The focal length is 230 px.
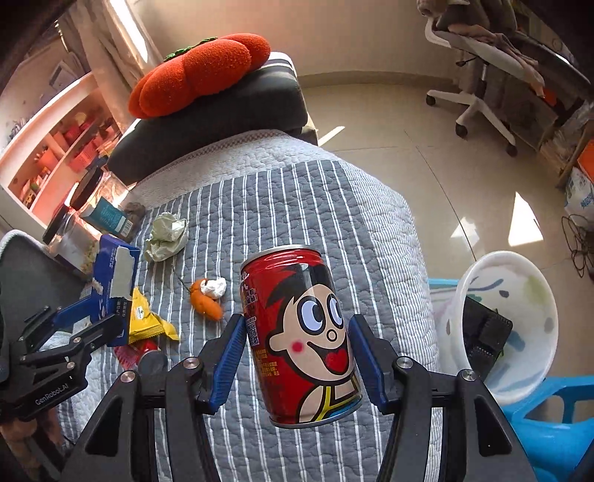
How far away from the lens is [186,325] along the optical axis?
0.278 m

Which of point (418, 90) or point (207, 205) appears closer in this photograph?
point (207, 205)

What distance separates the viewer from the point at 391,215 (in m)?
0.298

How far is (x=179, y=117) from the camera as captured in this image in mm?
389

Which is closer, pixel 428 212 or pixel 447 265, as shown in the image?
pixel 447 265

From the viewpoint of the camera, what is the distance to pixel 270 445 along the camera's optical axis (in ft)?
0.629

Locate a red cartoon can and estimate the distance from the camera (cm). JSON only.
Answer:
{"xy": [303, 333], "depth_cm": 9.3}

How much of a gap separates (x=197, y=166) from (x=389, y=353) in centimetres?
48.2

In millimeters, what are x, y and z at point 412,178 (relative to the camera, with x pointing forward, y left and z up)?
(668, -384, 276)

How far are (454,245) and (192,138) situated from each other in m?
0.736

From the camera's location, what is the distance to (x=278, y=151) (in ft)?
1.264

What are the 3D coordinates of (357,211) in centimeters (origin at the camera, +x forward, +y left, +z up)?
(30.5, -8.2, 6.7)

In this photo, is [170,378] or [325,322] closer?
[170,378]

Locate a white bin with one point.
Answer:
(512, 326)

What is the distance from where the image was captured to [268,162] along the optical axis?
1.242 feet

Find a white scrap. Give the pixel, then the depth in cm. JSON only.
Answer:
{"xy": [214, 287], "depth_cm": 27.1}

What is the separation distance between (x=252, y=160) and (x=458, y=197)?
65.7cm

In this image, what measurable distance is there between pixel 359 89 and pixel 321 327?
144.5cm

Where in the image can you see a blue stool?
[549, 426]

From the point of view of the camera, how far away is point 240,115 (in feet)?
1.334

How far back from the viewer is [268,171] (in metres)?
0.365
